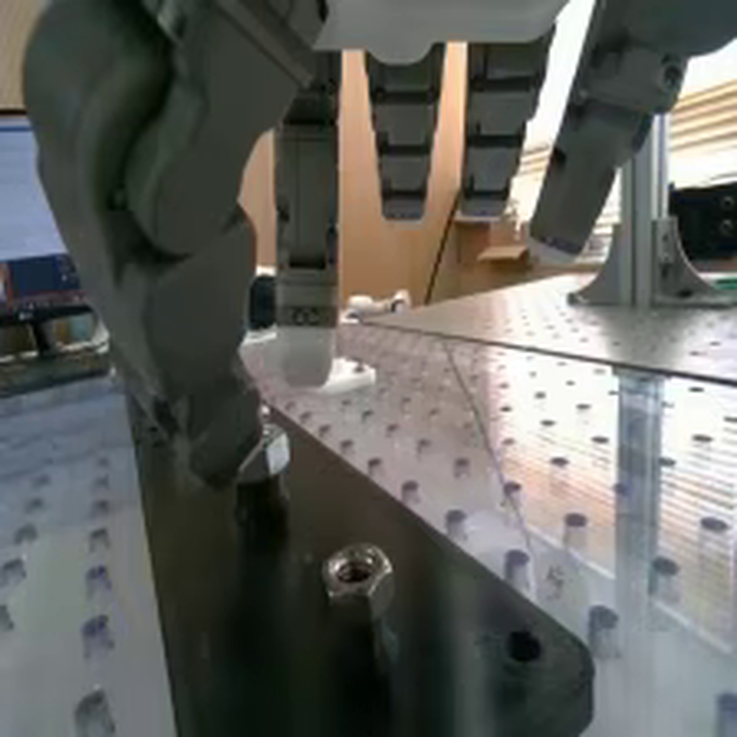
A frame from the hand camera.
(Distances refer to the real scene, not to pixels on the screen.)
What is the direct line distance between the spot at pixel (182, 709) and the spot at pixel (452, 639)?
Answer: 0.05m
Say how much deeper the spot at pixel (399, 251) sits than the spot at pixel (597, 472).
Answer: 3.06m
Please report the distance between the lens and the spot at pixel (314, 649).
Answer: 0.09m
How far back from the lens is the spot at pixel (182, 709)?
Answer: 0.08m
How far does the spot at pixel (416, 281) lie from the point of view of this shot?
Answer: 3.31m
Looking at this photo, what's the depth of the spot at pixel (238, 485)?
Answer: 0.14m
